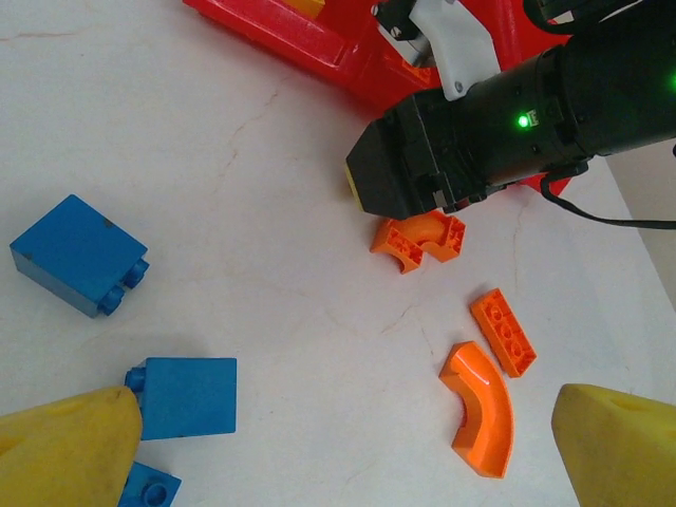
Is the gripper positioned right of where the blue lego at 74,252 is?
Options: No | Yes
Yes
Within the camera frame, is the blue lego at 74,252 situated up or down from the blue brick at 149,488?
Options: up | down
up
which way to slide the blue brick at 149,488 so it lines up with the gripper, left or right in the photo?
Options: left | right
right
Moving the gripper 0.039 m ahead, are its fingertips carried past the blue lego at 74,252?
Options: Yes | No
No
